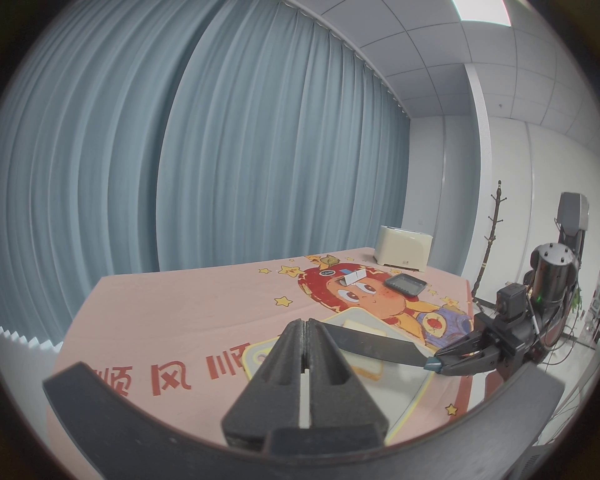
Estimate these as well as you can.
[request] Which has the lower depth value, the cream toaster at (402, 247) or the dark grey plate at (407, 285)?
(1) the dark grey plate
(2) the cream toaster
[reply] 1
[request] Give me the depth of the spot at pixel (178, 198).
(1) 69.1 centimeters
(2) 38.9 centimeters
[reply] 1
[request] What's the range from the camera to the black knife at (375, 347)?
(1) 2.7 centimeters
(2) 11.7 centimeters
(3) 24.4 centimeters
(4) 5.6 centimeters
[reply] 2
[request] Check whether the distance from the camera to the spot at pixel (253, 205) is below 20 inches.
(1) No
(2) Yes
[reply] 1
